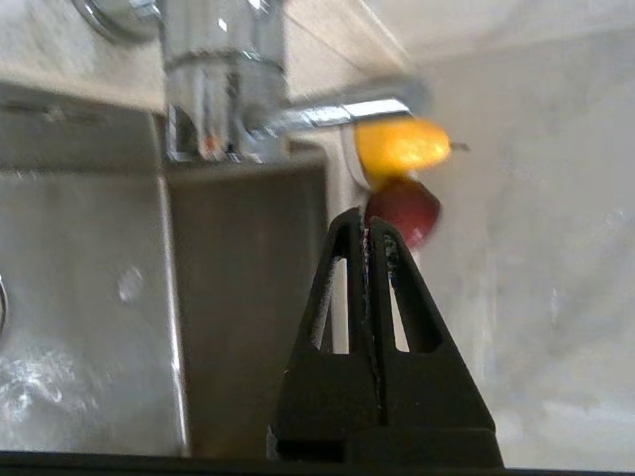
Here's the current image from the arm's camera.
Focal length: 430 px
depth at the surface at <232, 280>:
49 cm
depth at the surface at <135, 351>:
48 cm
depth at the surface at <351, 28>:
38 cm
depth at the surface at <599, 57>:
42 cm
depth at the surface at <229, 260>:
49 cm
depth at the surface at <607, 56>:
41 cm
